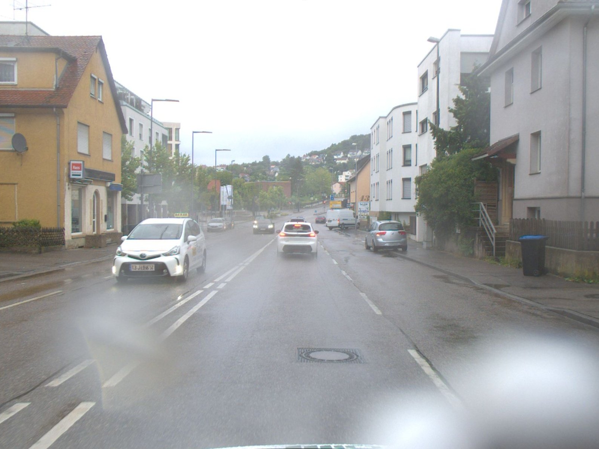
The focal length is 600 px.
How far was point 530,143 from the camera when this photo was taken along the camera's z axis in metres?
22.3

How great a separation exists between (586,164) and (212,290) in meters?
12.8

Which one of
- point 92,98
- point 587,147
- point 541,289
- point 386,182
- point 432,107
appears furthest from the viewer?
point 386,182

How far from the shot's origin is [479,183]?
25.9 meters

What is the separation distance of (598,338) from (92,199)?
2800 cm

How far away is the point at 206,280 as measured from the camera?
15.9m

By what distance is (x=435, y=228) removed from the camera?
29092 millimetres

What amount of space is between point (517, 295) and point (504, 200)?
13367 millimetres

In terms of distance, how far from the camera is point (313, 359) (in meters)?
6.82

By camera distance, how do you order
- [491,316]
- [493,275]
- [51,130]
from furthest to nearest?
[51,130]
[493,275]
[491,316]

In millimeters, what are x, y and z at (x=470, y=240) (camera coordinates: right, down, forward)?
(6986, 640, 24736)

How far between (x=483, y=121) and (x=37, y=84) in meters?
21.2

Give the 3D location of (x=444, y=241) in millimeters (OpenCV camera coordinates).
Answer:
(7065, 772, 29482)

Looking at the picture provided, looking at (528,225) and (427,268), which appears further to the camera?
(427,268)

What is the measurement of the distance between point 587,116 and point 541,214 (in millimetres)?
3763

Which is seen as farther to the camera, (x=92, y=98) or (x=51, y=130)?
(x=92, y=98)

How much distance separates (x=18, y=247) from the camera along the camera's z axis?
26247mm

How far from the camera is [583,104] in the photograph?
62.0 ft

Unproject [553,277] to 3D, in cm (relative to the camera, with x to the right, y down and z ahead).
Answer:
(671, 133, 1598)

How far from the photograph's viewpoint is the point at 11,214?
92.7ft

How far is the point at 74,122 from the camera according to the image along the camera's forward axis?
29.3 metres

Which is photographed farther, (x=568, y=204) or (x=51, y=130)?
(x=51, y=130)

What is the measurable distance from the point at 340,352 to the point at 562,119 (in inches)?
609
